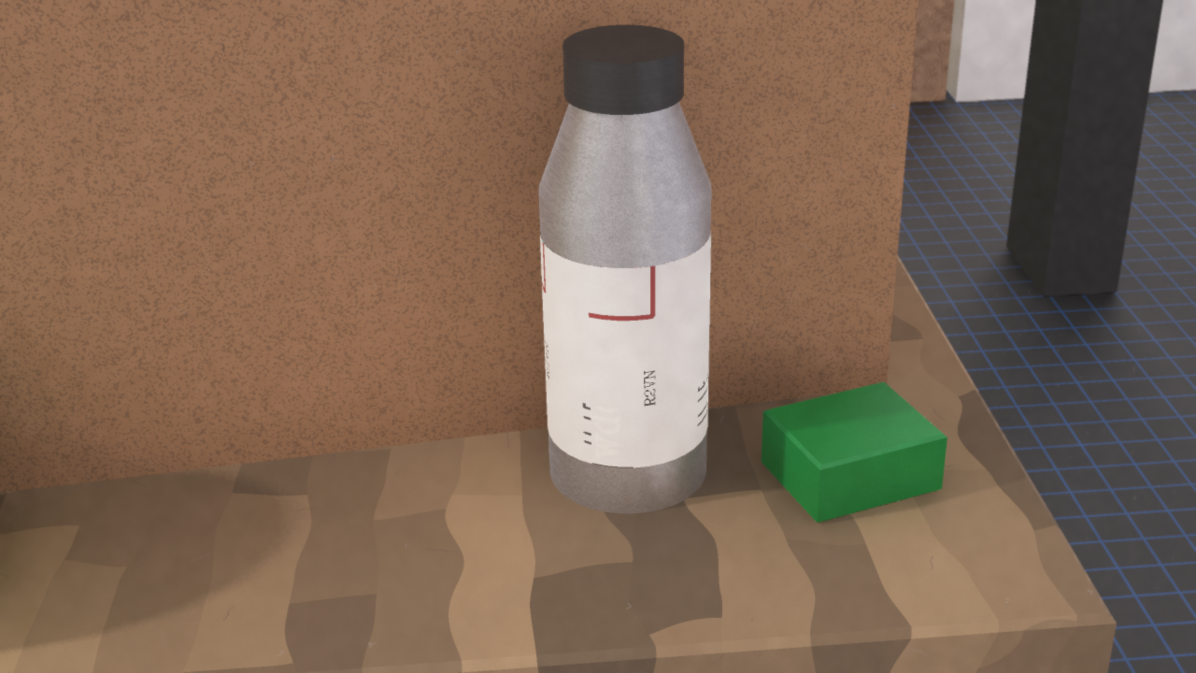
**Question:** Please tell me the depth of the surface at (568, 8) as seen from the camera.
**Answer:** approx. 40.5 centimetres

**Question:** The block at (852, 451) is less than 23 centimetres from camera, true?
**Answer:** no

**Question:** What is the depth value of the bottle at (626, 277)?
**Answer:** approx. 39.1 centimetres

